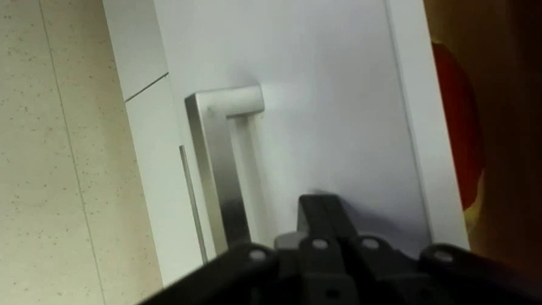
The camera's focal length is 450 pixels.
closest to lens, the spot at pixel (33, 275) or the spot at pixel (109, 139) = spot at pixel (33, 275)
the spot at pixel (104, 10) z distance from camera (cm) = 94.4
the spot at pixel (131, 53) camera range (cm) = 86.3
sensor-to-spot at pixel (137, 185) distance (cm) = 91.8
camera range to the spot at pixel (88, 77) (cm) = 90.0
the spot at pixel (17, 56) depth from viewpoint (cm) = 82.4
